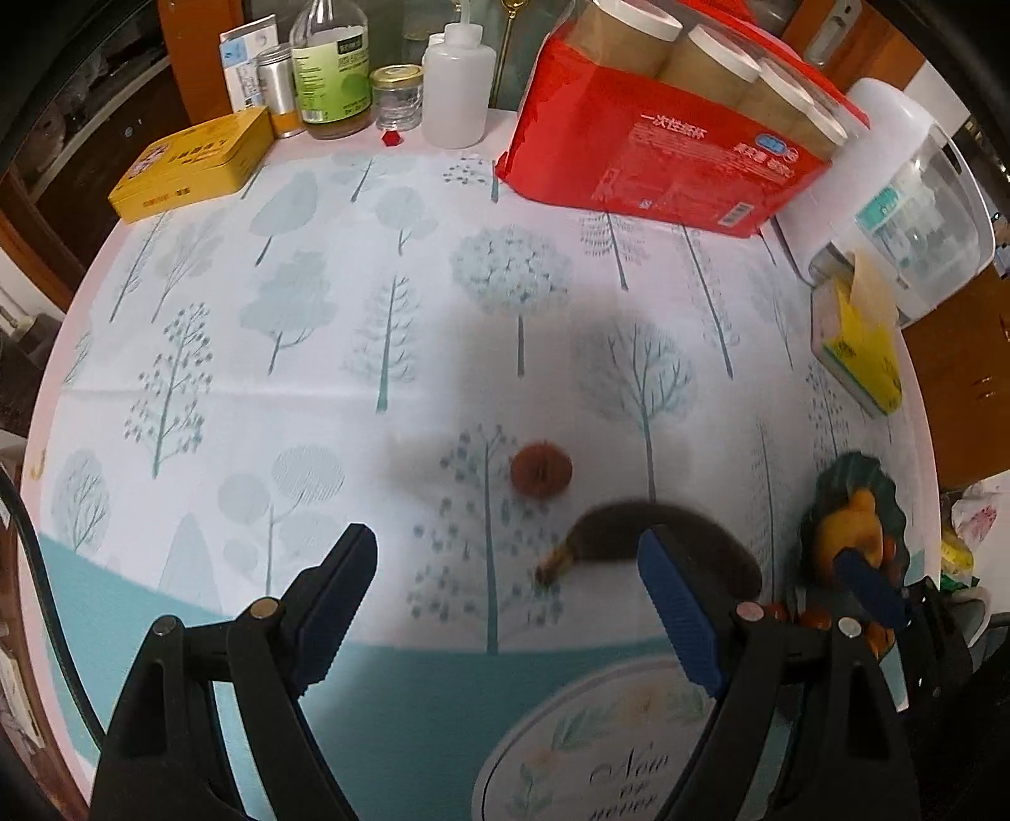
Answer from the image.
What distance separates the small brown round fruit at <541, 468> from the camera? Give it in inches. Maybe 7.5 inches.
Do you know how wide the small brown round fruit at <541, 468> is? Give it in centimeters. 3.1 centimeters, roughly.
